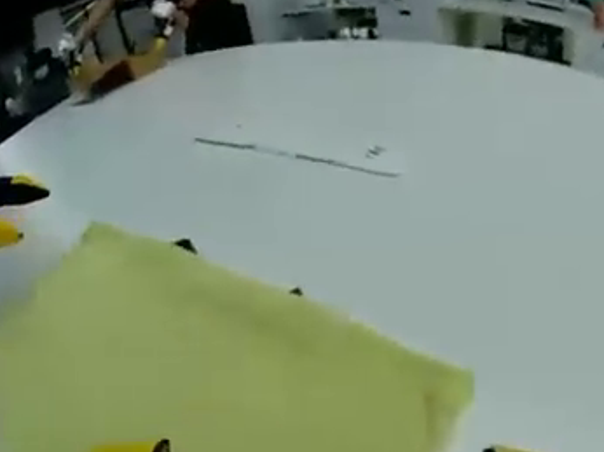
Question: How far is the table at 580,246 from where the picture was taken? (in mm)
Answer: 221 millimetres.

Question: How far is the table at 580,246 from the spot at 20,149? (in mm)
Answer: 1375 millimetres.

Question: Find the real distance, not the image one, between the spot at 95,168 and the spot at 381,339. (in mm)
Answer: 526 millimetres.

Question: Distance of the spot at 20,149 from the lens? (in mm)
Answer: 944 millimetres.

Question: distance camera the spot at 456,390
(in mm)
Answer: 161 millimetres.

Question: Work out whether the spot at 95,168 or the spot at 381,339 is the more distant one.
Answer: The spot at 95,168.

